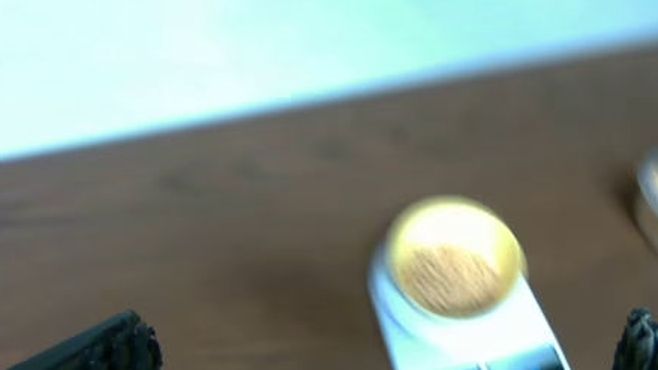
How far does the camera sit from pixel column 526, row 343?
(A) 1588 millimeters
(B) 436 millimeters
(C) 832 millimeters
B
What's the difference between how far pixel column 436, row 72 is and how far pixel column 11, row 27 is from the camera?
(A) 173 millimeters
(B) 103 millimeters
A
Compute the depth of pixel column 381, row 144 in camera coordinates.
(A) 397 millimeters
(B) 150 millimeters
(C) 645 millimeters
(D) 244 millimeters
C
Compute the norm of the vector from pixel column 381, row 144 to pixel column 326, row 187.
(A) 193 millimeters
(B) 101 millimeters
B
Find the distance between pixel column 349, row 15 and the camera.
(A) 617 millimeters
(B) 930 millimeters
A
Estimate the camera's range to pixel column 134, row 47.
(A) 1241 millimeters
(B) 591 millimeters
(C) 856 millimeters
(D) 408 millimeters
B
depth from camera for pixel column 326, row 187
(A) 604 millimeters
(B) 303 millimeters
A
